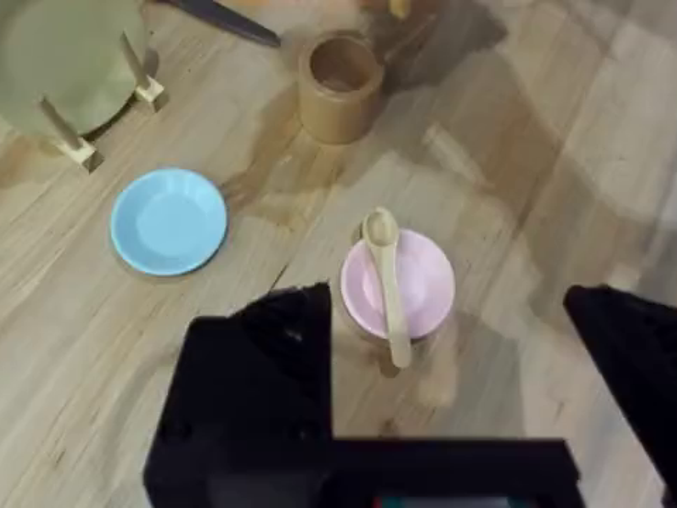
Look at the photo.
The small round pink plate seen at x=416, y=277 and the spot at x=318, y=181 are 10 cm apart.
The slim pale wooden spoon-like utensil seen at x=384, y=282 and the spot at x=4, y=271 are 26 cm apart.
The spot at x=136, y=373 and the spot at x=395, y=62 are 31 cm apart.
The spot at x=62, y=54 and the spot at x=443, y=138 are 27 cm apart.
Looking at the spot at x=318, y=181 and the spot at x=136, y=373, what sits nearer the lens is the spot at x=136, y=373.
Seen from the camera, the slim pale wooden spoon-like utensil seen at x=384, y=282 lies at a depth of 35 cm.
